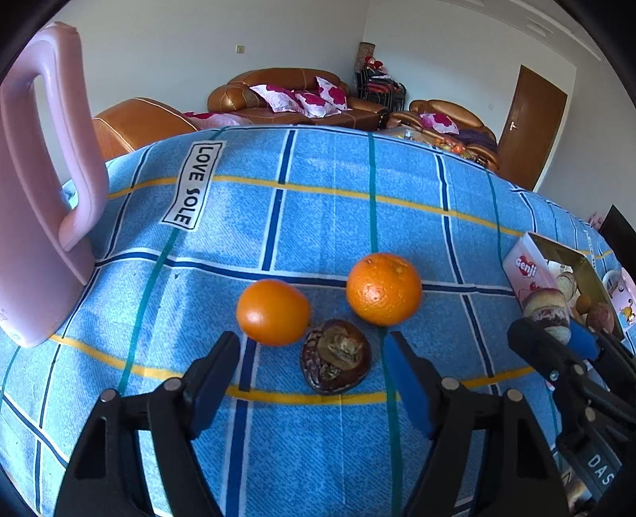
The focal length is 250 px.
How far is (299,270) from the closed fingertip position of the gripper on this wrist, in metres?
0.052

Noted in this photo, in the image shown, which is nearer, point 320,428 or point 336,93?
point 320,428

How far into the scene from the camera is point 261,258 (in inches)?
6.65

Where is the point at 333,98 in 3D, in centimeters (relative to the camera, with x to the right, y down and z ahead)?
(25.1, -194.8, 222.0)

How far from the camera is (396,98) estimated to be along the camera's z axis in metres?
2.803

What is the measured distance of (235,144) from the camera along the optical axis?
0.644ft

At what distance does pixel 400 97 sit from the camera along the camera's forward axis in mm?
2855

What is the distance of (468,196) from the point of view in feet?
0.684

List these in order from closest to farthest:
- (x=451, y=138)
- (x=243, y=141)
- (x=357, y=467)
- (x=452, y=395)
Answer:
(x=452, y=395) < (x=357, y=467) < (x=243, y=141) < (x=451, y=138)

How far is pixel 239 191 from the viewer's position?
0.598ft

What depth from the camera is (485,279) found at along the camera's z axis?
0.596ft

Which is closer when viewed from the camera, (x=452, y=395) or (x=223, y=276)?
(x=452, y=395)

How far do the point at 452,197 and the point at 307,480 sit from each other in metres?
0.256

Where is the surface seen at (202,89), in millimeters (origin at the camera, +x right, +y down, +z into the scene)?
(-975, -1640, 1568)

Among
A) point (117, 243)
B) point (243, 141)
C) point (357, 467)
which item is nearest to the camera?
point (357, 467)

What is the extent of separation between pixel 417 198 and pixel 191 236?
198 mm

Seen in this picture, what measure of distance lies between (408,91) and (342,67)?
110.6 centimetres

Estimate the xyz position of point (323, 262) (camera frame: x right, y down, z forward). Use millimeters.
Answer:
(9, -7, 174)

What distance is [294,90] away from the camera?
6.659 feet

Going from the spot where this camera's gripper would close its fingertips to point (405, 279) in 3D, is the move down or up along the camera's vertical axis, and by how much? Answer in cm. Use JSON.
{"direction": "up", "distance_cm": 3.0}

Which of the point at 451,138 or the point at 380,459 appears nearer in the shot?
the point at 380,459

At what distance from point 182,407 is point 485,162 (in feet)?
10.868

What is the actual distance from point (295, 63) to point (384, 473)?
3260mm

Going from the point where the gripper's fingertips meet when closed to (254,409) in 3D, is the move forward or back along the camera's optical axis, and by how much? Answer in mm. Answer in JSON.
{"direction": "back", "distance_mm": 26}

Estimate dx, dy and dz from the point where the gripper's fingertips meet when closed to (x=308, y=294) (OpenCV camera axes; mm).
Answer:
(-1, -21, 27)

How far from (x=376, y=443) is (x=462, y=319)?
0.108 metres

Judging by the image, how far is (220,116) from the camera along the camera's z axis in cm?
99.3
